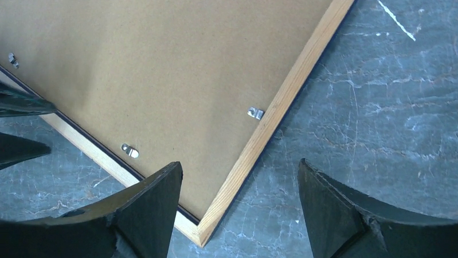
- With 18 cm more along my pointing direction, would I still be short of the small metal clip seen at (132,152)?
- no
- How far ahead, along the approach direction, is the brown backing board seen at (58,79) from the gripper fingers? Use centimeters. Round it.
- 17 cm
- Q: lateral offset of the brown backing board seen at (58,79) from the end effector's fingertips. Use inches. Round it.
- 9 in to the left
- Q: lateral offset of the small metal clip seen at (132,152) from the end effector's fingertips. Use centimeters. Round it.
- 12 cm to the left
